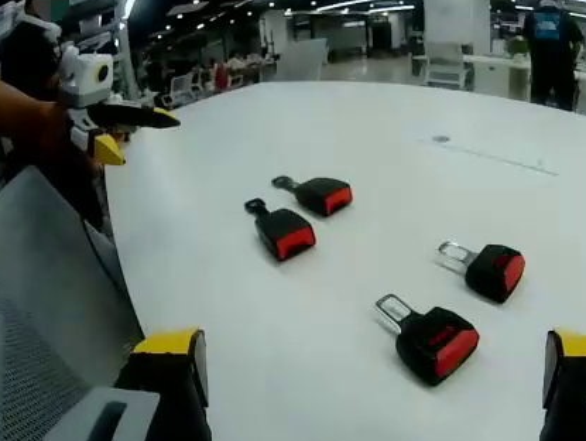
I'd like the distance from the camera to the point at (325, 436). The range from the camera to the point at (325, 436) is 167 mm.
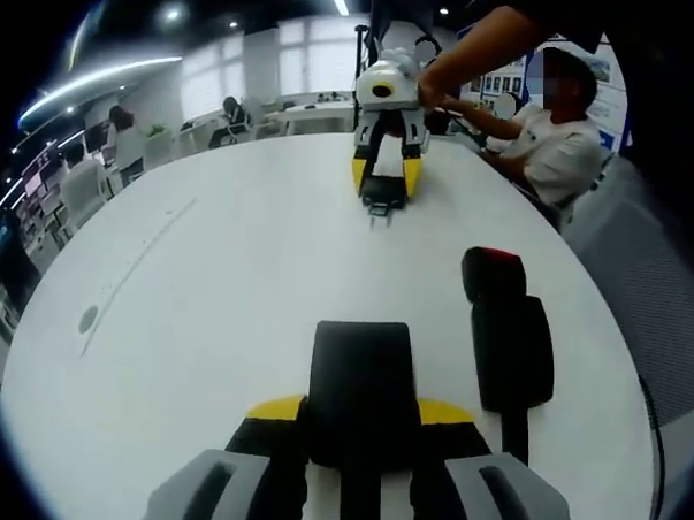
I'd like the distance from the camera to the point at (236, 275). The range from the camera to the point at (236, 275) is 195 mm.
